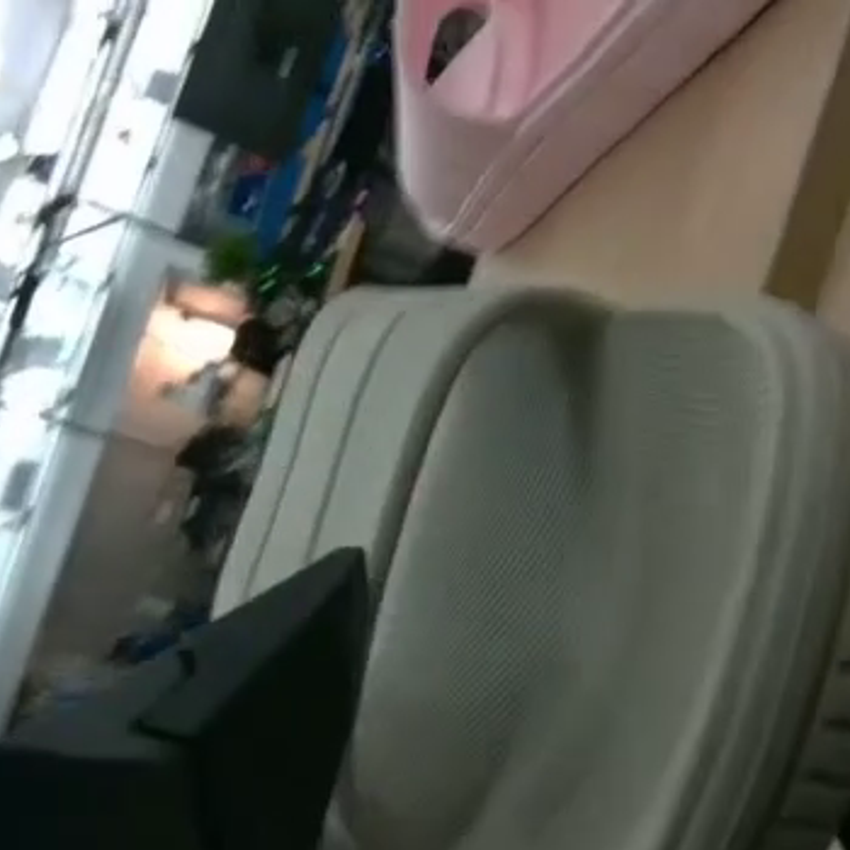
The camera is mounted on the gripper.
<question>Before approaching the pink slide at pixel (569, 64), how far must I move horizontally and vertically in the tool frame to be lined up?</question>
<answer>right by 9 millimeters, then up by 78 millimeters</answer>
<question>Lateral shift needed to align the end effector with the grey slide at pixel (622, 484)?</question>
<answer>right by 6 millimeters</answer>
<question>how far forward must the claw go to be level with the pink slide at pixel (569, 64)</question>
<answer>123 millimeters</answer>
